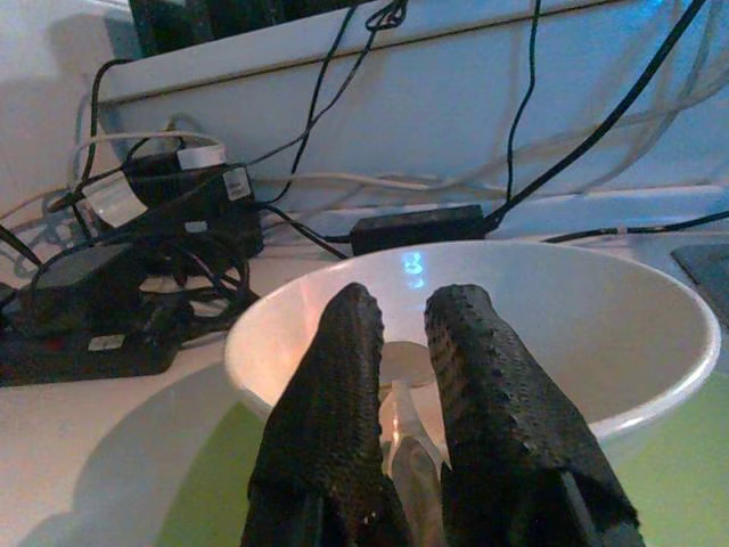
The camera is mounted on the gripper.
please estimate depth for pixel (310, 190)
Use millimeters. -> Depth: 527 mm.
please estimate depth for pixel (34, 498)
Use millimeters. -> Depth: 216 mm.
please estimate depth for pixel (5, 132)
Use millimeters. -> Depth: 497 mm.
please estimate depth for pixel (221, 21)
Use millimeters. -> Depth: 546 mm.
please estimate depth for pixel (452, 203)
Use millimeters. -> Depth: 471 mm.
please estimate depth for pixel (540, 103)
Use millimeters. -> Depth: 403 mm.
